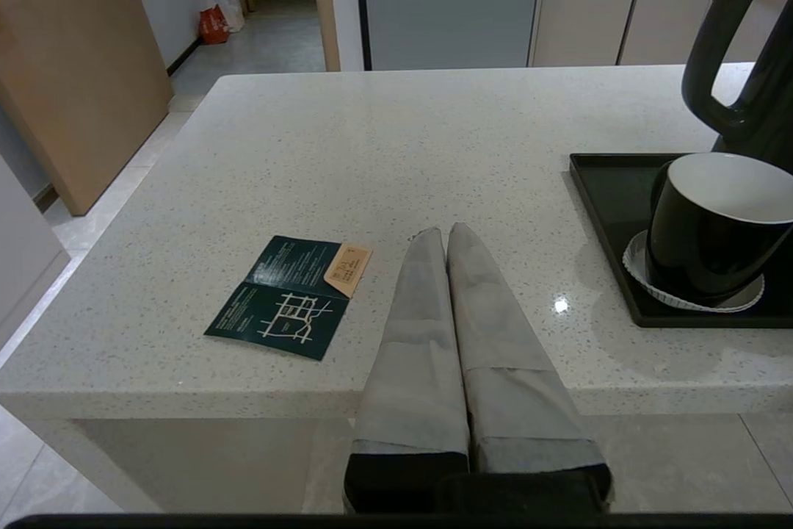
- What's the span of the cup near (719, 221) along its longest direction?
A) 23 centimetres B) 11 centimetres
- B
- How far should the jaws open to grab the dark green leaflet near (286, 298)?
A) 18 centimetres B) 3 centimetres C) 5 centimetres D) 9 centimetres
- D
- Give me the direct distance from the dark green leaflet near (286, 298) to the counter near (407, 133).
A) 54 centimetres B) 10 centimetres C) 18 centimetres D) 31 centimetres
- D
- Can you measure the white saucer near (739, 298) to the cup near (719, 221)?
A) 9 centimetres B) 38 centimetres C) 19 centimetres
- A
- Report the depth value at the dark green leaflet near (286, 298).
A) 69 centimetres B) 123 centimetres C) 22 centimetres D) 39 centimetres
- D
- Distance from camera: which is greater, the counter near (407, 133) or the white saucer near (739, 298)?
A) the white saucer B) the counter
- B
